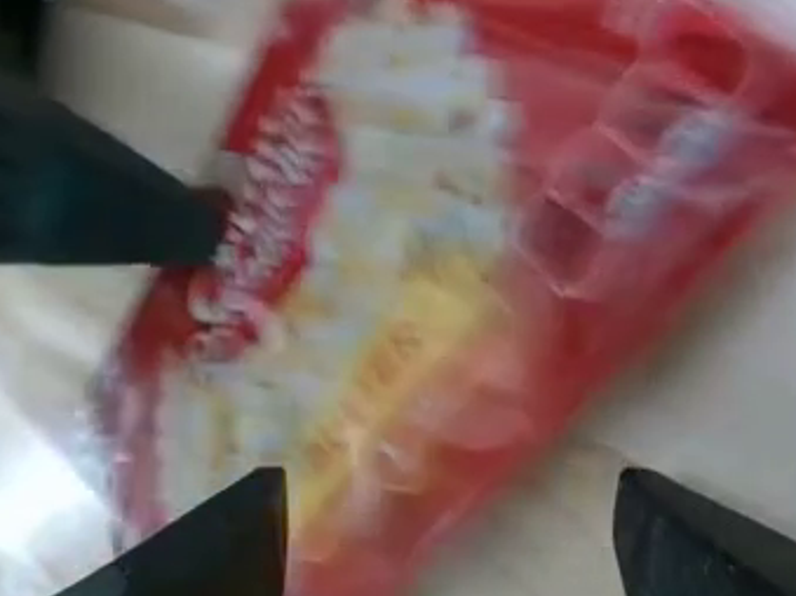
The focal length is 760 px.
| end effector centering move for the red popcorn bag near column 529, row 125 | Right: 0.5 inches, then up: 2.0 inches |
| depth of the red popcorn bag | 4.9 inches |
